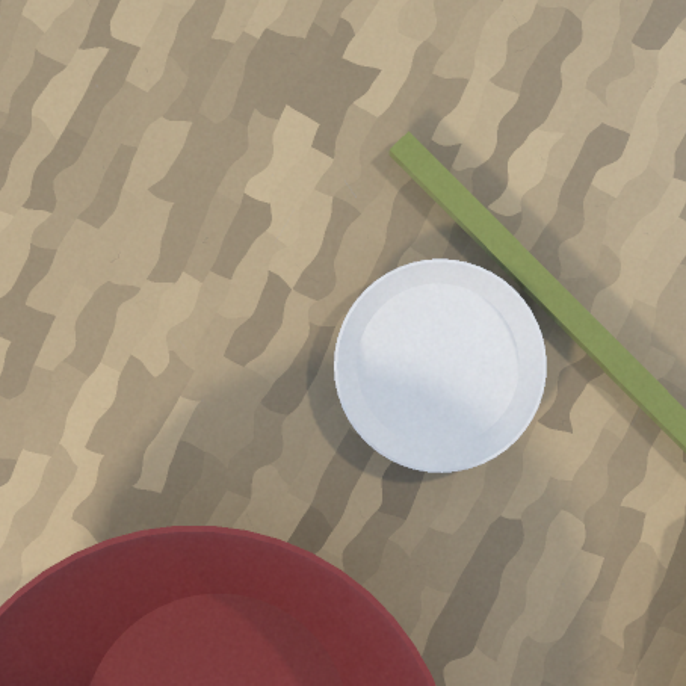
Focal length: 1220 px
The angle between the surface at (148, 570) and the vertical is 29°.
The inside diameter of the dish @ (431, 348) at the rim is 7.7 centimeters.
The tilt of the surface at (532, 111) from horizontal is 0°.
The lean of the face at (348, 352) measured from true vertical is 28°.
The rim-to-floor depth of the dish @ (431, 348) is 1.4 centimeters.
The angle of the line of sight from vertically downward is 1°.
